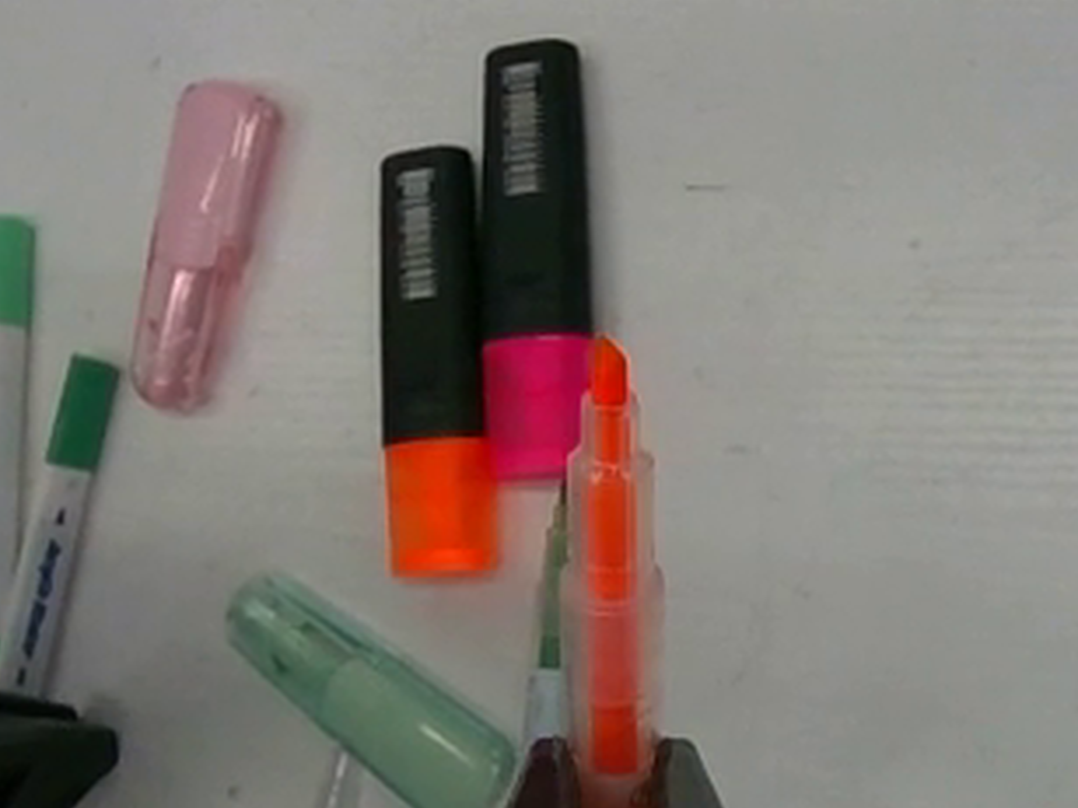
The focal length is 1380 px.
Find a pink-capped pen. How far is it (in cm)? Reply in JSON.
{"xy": [225, 120], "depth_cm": 35.1}
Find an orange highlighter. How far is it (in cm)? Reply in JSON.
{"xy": [614, 585], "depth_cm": 12.9}
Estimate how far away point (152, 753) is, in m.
0.366
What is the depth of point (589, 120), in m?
0.335
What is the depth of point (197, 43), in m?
0.367
